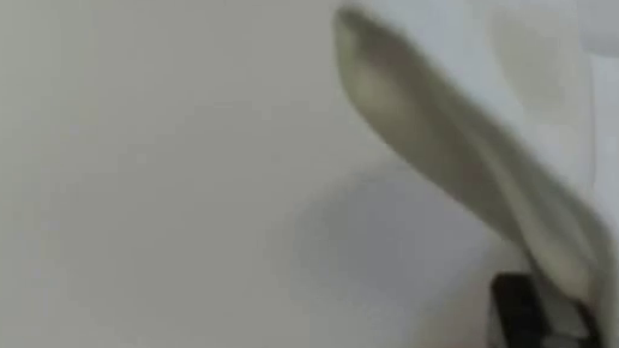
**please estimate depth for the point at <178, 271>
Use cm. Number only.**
23

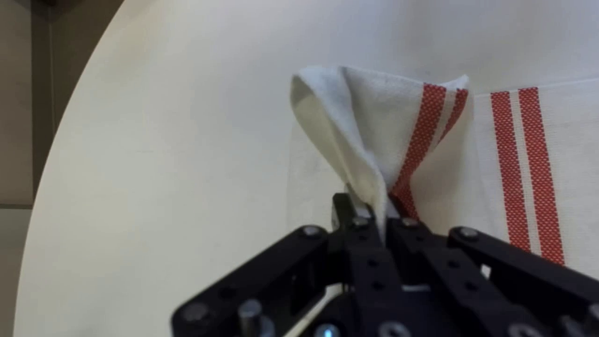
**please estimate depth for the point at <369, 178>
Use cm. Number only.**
15

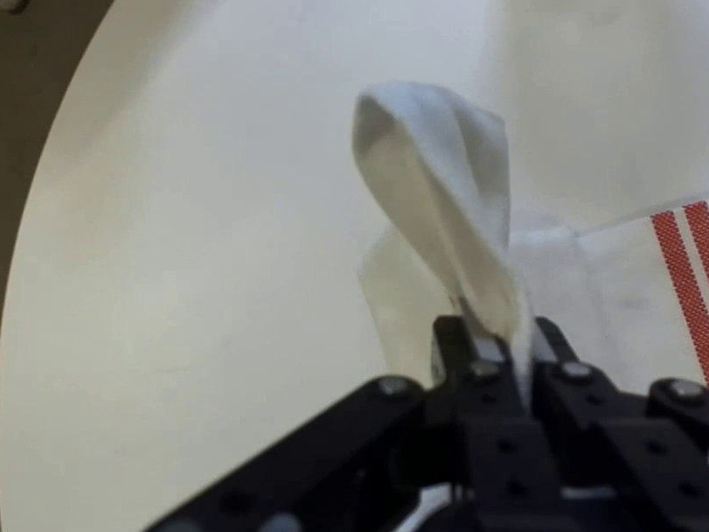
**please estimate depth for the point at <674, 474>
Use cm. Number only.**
9

